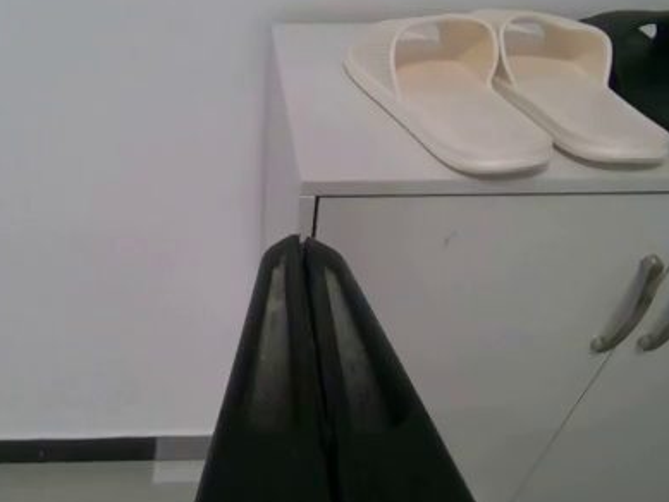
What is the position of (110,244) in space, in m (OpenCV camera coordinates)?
(-0.230, -0.007, 0.548)

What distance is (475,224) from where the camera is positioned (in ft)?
0.987

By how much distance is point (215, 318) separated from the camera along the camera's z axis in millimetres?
633

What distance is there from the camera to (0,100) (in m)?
0.443

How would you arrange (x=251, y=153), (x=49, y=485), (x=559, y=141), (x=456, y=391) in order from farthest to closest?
1. (x=49, y=485)
2. (x=251, y=153)
3. (x=456, y=391)
4. (x=559, y=141)

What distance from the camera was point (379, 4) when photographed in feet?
1.536

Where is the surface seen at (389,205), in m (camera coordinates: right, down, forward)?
(0.025, -0.022, 0.281)

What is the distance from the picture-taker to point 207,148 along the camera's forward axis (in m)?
0.504

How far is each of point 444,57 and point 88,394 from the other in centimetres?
59.0

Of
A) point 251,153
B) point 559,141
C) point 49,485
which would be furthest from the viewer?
point 49,485

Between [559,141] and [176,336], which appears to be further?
[176,336]

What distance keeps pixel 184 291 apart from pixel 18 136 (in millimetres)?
230

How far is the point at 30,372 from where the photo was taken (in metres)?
0.641

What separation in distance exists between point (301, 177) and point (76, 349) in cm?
49.1

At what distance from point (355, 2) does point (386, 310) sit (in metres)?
0.270

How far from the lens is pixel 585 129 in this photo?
12.14 inches

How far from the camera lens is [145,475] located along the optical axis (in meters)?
0.769

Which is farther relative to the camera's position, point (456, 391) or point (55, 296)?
point (55, 296)

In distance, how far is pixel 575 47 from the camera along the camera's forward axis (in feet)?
1.208

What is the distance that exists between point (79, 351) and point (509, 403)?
0.482 metres

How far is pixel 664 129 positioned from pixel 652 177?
0.030 m

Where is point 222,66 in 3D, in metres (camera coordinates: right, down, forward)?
(-0.095, -0.155, 0.466)

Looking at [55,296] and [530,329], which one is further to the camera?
[55,296]
